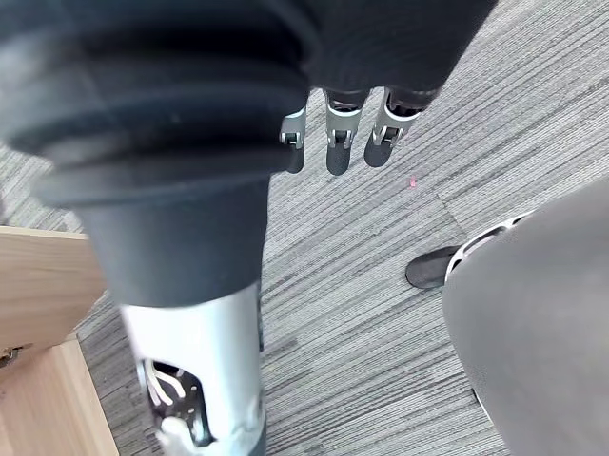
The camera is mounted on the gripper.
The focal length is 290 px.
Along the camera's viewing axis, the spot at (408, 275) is 57 centimeters out.
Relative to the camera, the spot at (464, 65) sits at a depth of 55 centimeters.
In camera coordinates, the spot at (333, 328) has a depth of 62 centimeters.
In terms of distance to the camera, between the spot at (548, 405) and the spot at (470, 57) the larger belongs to the spot at (470, 57).
